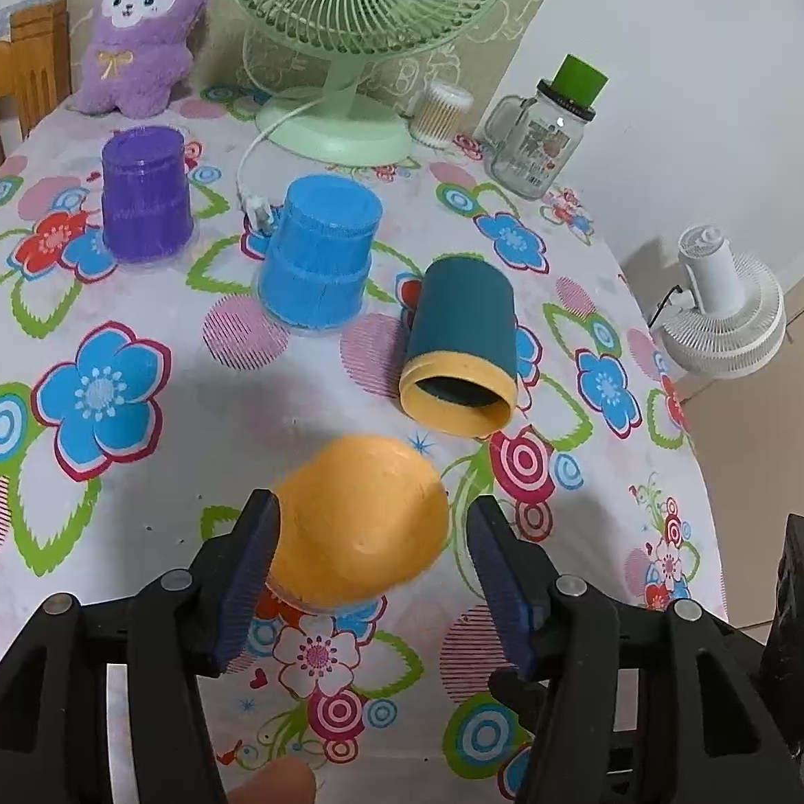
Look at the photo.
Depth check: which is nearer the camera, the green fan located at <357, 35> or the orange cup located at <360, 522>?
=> orange cup
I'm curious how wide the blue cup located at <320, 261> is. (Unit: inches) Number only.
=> 2.4
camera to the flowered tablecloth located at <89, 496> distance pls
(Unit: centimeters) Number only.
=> 17.4
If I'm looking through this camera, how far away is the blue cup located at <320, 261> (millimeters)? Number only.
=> 215
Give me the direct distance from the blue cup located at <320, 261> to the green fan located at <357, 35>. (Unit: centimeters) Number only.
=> 20.5
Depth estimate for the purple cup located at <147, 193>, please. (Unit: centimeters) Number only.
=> 20.5
